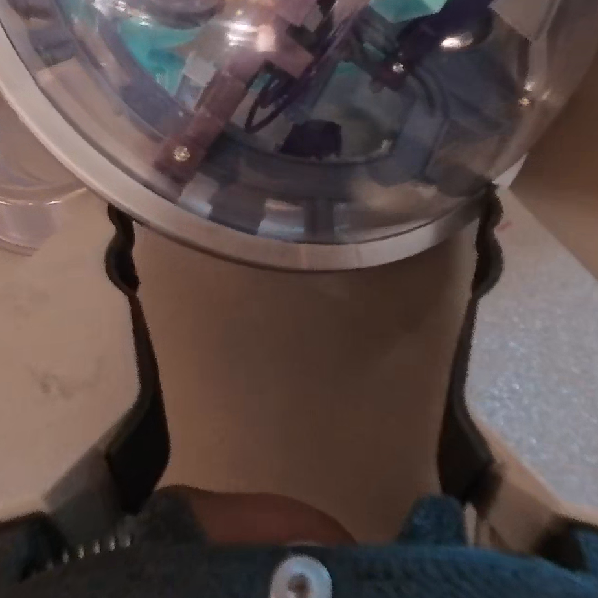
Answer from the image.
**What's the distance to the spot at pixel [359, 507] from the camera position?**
Maybe 164 mm.

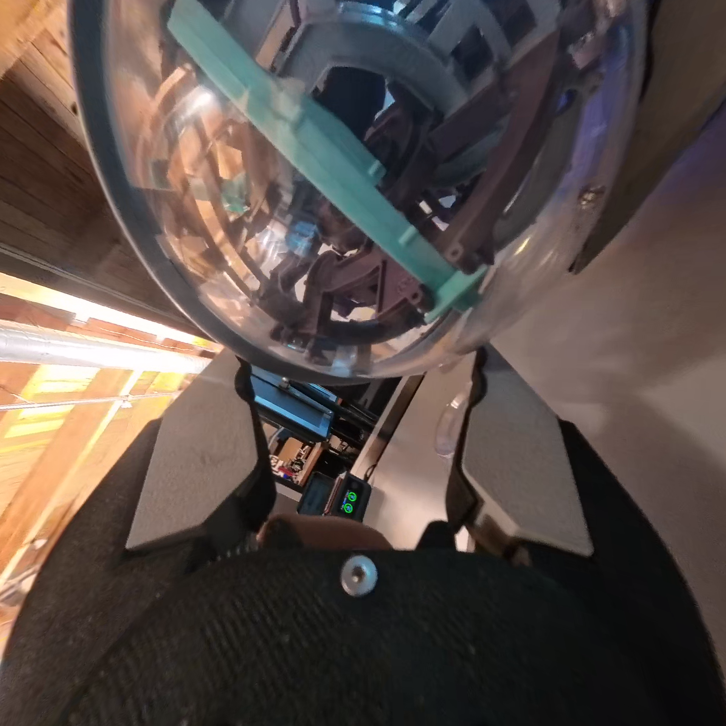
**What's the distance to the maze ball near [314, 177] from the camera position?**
Maybe 75 mm.

